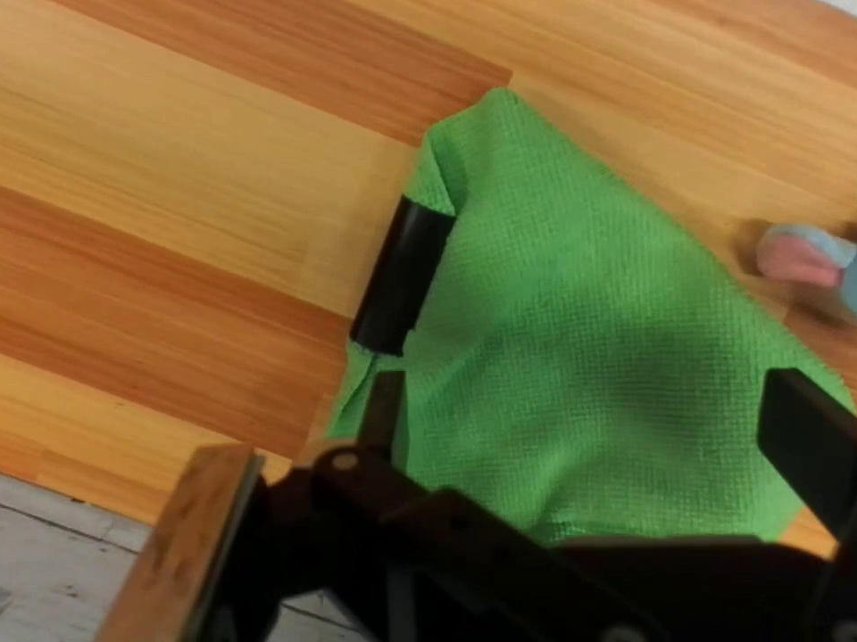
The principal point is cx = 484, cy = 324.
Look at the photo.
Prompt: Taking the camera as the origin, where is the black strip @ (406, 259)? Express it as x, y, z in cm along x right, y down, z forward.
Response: (-2.4, -2.0, 20.8)

